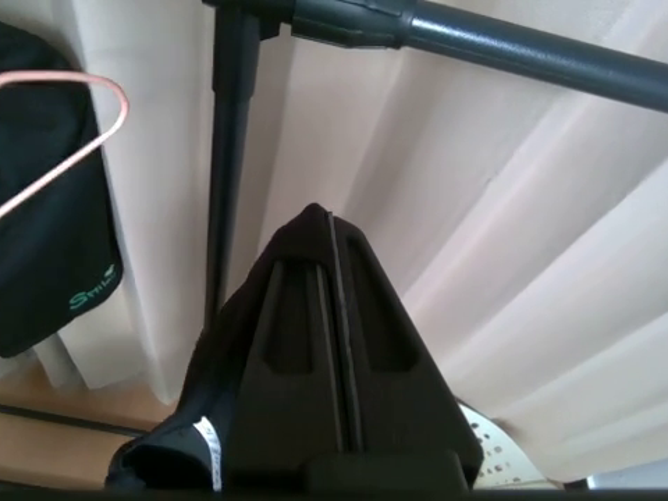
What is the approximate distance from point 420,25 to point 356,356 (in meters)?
0.167

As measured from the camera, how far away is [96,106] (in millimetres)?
454

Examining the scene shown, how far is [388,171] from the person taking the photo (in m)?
0.590

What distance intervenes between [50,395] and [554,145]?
1290mm

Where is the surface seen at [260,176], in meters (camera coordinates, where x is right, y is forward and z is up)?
(-0.088, 0.539, 0.089)

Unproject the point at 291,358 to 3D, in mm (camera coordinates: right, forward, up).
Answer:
(-8, 89, -21)

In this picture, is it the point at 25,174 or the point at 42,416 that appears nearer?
the point at 25,174

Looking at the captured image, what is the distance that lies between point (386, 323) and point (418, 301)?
668 mm

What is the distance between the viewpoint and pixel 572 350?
81.4 centimetres

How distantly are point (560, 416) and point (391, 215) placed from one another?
705mm

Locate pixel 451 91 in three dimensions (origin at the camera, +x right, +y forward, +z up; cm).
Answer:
(11.9, 47.8, 16.3)

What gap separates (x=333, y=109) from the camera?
0.506 m

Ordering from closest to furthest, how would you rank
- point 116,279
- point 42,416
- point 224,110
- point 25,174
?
point 224,110, point 25,174, point 116,279, point 42,416

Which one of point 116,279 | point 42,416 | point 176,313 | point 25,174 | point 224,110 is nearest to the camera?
point 224,110

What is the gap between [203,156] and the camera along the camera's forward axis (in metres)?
0.589

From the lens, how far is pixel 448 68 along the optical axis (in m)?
0.465

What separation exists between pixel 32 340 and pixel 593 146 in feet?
2.538

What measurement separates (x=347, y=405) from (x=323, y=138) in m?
0.483

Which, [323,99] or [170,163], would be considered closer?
[323,99]

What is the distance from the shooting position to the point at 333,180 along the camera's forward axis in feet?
2.020

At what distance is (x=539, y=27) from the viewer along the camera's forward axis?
399mm

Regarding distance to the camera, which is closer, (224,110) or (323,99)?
(224,110)

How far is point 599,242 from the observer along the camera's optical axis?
1.970 feet
